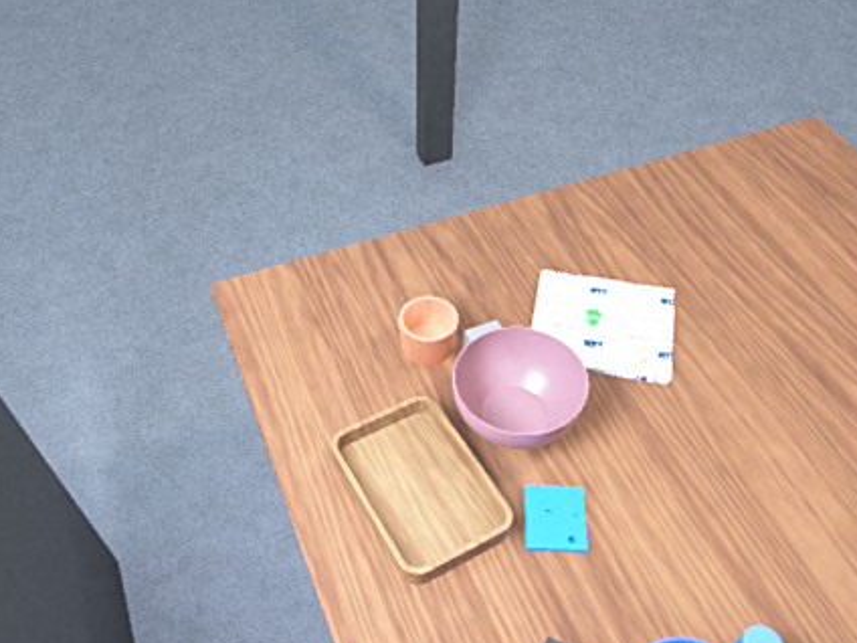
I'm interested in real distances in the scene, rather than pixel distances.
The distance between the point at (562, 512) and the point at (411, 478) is 192 millimetres.
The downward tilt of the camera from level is 49°.
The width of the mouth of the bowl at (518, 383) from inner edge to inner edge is 167 millimetres.
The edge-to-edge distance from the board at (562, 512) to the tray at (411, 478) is 19 millimetres.
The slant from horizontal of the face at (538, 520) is 2°.
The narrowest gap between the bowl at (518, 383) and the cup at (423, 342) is 42 millimetres.
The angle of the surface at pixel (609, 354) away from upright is 90°.
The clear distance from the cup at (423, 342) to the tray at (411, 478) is 73 millimetres.
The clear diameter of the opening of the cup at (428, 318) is 72 millimetres.
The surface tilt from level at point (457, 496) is 0°.
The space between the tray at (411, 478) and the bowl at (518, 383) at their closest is 17 millimetres.
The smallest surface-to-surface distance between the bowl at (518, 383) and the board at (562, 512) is 45 millimetres.
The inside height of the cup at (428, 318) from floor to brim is 52 millimetres.
